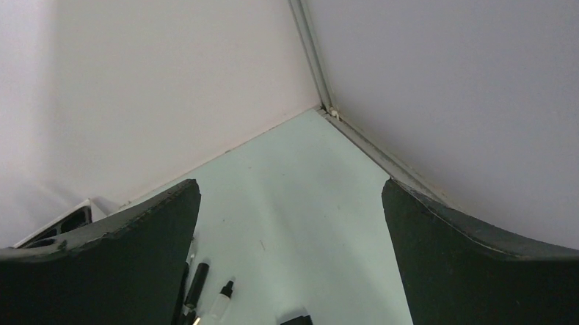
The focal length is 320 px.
Which way is the black cap at pixel (x=227, y=290) from the fingertips, left or right, and how far? In cm, please. A rough figure will do. Don't use digits. -> Left by nine centimetres
Looking down the gripper's axis, how far ahead of the tips is the black cap at pixel (x=227, y=290)? In cm, please. A rough figure will do. Don't use digits. -> Five centimetres
